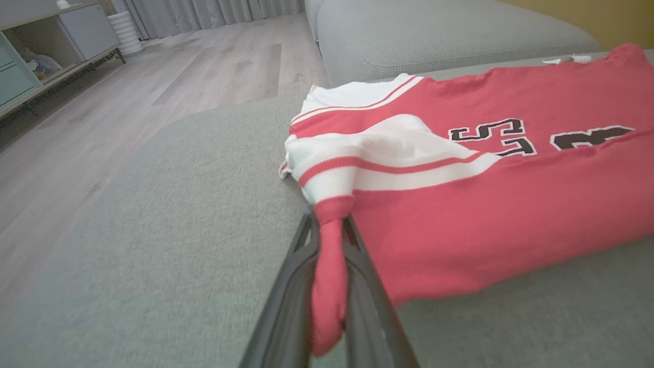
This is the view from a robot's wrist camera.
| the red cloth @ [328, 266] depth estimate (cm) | 7.6 |
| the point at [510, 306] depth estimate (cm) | 12.1 |
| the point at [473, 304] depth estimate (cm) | 12.4 |
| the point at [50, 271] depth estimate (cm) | 18.9 |
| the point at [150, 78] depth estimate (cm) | 182.4 |
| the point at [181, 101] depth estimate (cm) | 140.0 |
